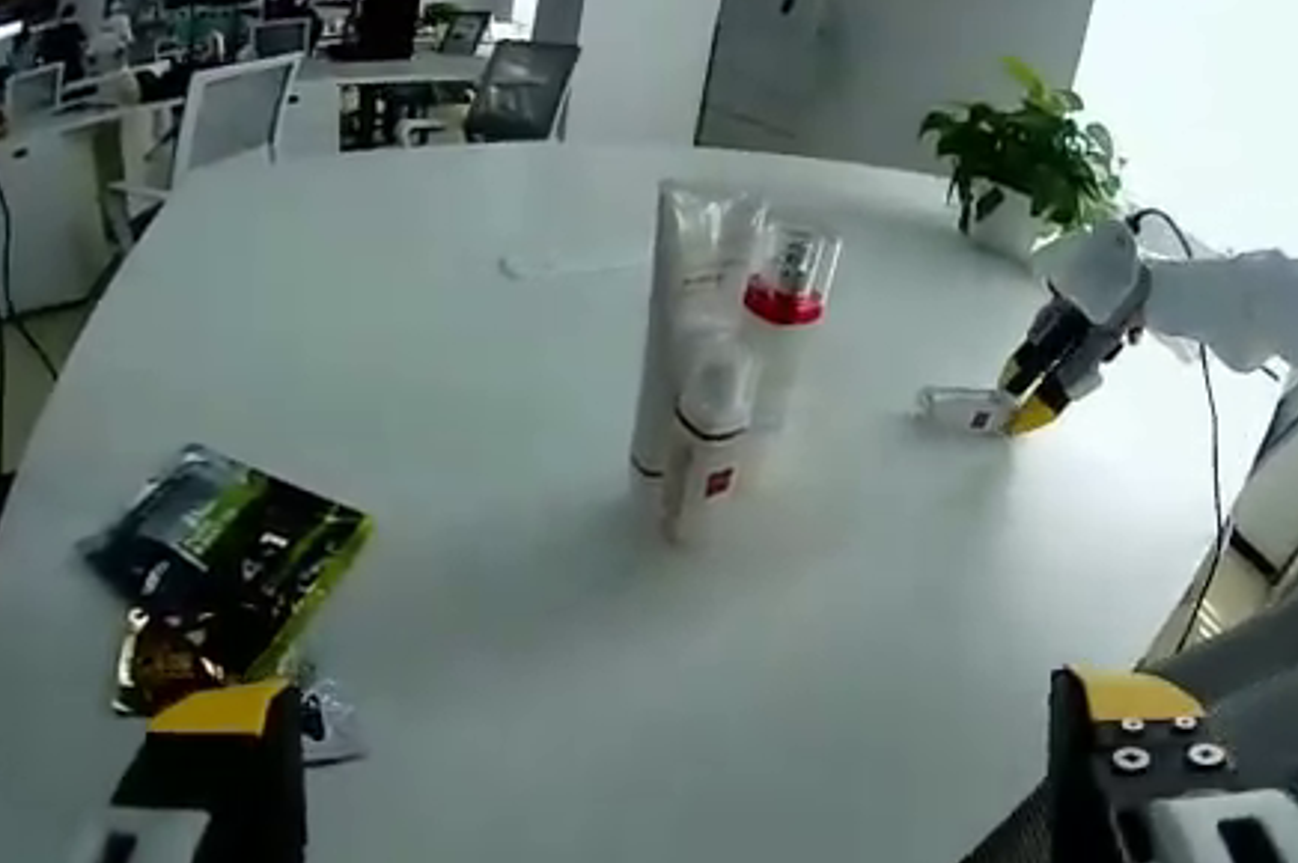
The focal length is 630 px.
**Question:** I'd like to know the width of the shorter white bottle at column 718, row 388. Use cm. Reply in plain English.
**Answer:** 3.5 cm or so.

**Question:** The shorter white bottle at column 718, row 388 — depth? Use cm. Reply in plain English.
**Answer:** Estimated at 28.0 cm.

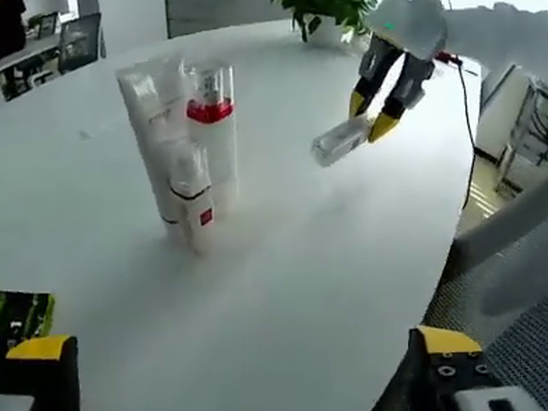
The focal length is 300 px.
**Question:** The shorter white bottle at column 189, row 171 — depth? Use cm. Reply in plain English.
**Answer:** Estimated at 22.8 cm.

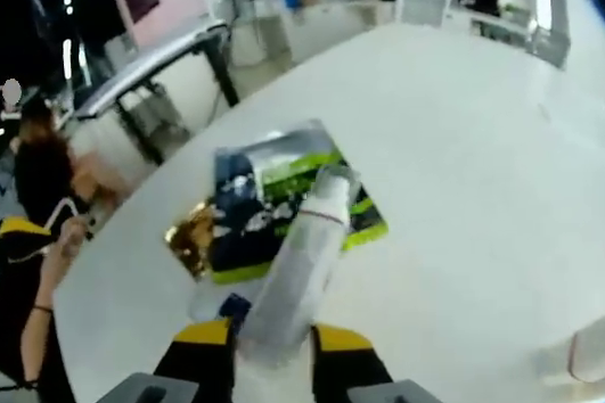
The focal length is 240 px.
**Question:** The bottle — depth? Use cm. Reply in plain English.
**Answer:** Estimated at 10.3 cm.

